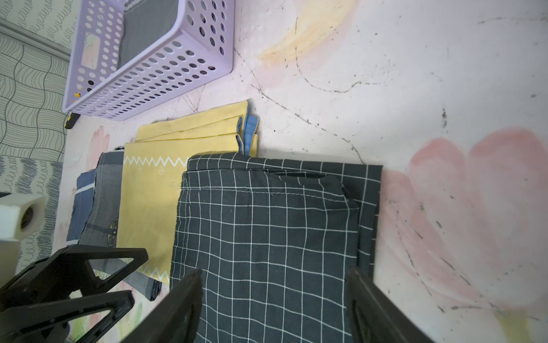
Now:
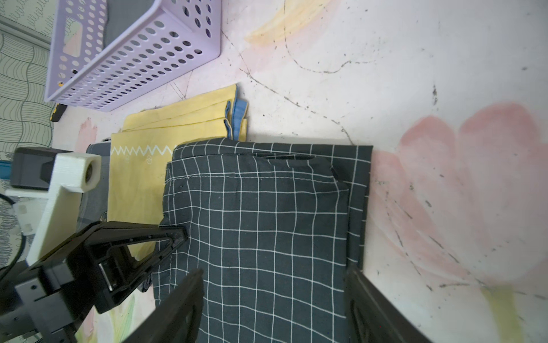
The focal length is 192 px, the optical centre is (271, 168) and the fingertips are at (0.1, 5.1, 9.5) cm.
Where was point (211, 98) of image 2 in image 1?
[223, 112]
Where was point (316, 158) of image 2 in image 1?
[326, 177]
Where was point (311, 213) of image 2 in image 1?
[321, 230]
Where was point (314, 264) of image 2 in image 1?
[324, 281]
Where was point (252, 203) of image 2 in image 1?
[263, 218]
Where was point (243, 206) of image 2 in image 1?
[254, 220]
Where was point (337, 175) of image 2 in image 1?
[347, 194]
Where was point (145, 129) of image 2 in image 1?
[158, 140]
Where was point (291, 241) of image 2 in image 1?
[301, 257]
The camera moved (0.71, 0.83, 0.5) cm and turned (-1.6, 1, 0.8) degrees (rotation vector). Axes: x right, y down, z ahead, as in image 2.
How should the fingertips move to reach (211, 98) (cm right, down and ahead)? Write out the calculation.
Match in image 1: (223, 112)
Lens distortion: small
Without the rotation = (223, 112) rotated by (1.6, -1, -0.8) degrees = (218, 107)
Shift in y = 107 - 98 = 9 px, too small to triangulate
Depth by eye: about 22.8 cm
Right of the camera: about -7.0 cm
Down from the camera: about -7.7 cm
Offset = (right, down, depth) - fingertips = (-7.0, -7.7, 22.8) - (0.1, 5.1, 9.5) = (-7.1, -12.8, 13.3) cm
Would the fingertips close on that exact spot? no
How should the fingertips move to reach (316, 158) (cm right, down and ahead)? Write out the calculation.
Match in image 1: (326, 177)
Lens distortion: small, but non-square pixels can throw off triangulation
Depth by eye: about 15.1 cm
Right of the camera = (x - centre x) * depth / focal length = (316 - 271) * 15.1 / 192 = 3.5 cm
Down from the camera = (y - centre y) * depth / focal length = (158 - 168) * 15.1 / 192 = -0.8 cm
Offset = (right, down, depth) - fingertips = (3.5, -0.8, 15.1) - (0.1, 5.1, 9.5) = (3.4, -5.9, 5.6) cm
Would the fingertips close on that exact spot? no
